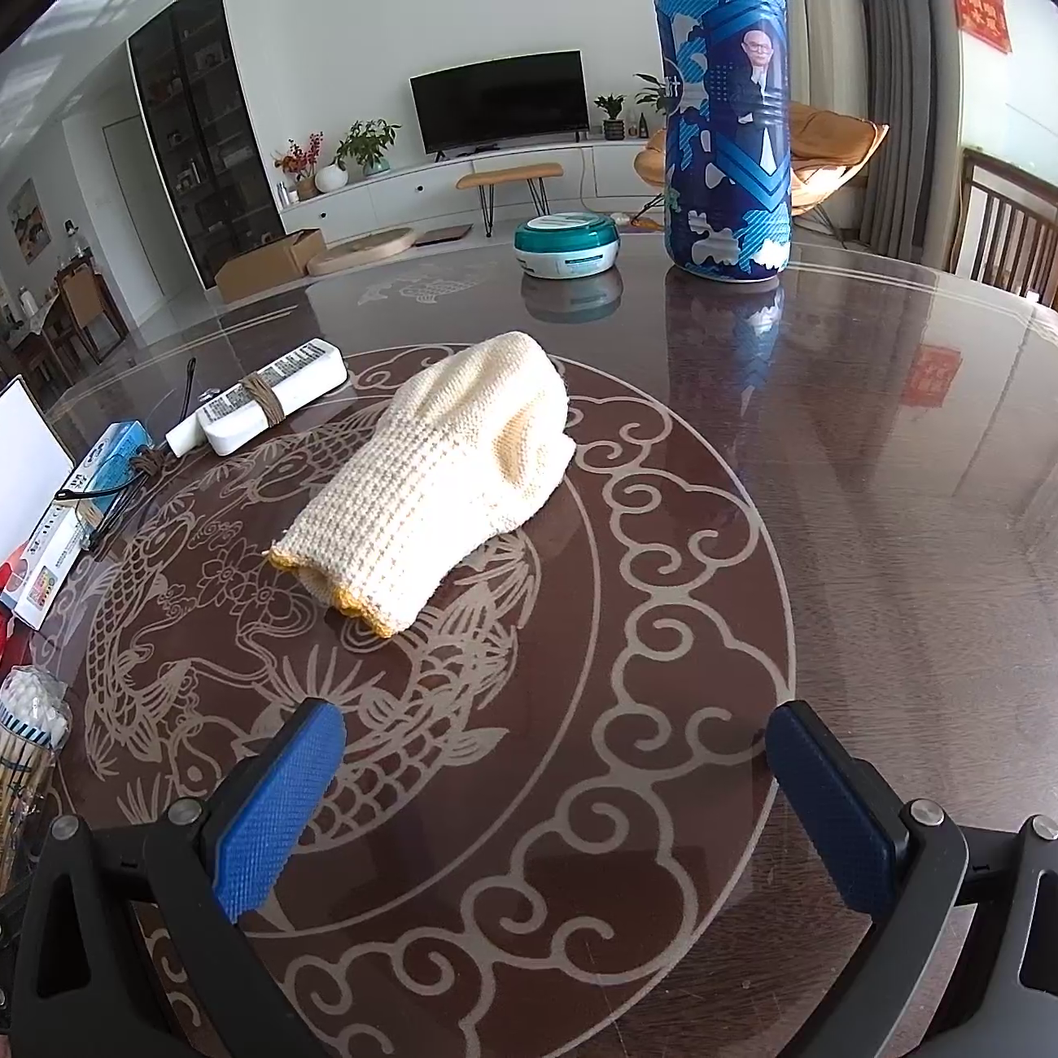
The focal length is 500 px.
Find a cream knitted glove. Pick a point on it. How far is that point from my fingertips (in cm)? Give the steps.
Where the fingertips would meet: at (556, 697), depth: about 12.9 cm
Cream knitted glove: at (469, 449), depth: about 14.2 cm
Ahead = object depth - fingertip depth = 14.2 - 12.9 = 1.3 cm
Right of the fingertips: about -2.5 cm
Down from the fingertips: about -6.8 cm
Total distance = sqrt(ahead^2 + right^2 + down^2) = sqrt(1.3^2 + (-2.5)^2 + (-6.8)^2) = 7.4 cm
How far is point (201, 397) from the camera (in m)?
0.262
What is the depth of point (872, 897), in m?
0.051
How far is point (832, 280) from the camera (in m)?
0.283
